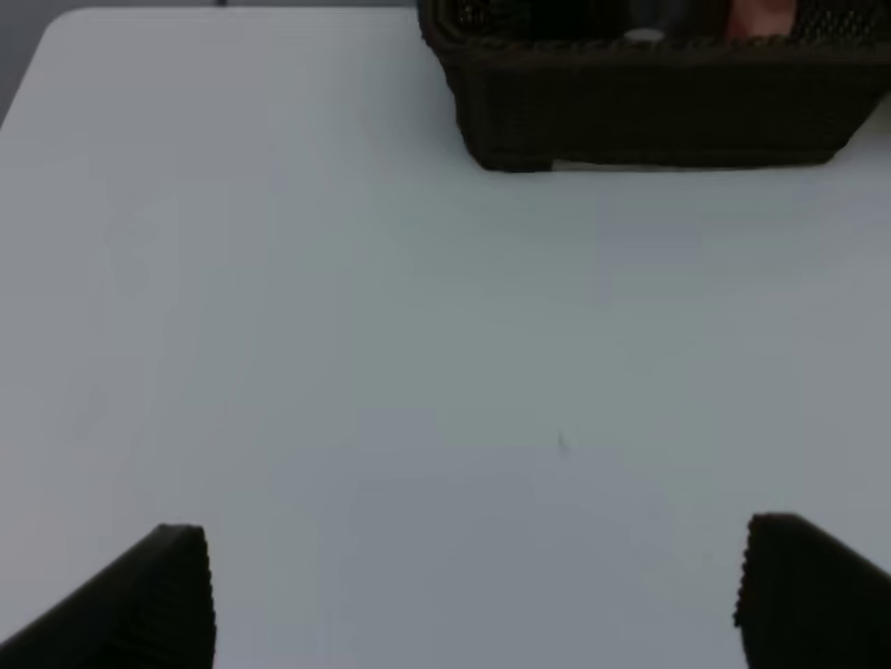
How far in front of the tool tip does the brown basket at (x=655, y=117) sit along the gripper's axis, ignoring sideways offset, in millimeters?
The brown basket at (x=655, y=117) is 401 mm ahead.

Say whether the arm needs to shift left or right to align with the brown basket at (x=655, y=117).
I'm going with right.

